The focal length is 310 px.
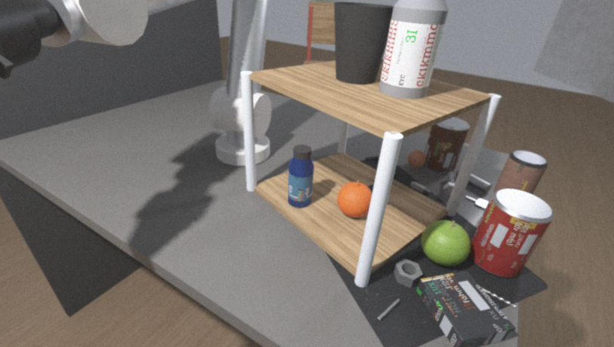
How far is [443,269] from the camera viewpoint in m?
0.458

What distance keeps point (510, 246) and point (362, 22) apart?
1.186 feet

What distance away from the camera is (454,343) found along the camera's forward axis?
0.354 meters

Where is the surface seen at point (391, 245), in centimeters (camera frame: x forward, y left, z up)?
(48.3, -13.2, -11.2)

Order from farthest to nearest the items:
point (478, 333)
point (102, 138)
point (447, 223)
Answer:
point (102, 138) > point (447, 223) > point (478, 333)

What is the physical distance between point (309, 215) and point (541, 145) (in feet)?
8.463

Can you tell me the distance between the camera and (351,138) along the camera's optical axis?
2.736 ft

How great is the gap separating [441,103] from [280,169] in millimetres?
363

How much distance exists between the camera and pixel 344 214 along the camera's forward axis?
541mm

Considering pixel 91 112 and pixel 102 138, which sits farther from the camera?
pixel 91 112

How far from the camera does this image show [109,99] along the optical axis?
0.891 metres

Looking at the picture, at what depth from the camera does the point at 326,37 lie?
87.93 inches

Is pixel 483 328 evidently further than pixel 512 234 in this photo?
No

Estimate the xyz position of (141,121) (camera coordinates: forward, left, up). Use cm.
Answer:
(84.6, 44.8, 14.0)

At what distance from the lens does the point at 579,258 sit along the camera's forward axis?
1.359 m

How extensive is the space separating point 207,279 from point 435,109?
1.215ft

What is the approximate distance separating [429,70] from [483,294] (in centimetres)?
29.6

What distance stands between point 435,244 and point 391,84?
23.1 cm

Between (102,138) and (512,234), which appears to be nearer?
(512,234)

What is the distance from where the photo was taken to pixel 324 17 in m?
2.168

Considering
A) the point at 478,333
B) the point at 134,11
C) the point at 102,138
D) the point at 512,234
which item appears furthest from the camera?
the point at 102,138

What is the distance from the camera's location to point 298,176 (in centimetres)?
51.5

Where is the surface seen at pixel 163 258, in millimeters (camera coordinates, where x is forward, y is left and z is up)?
(446, 205, -122)
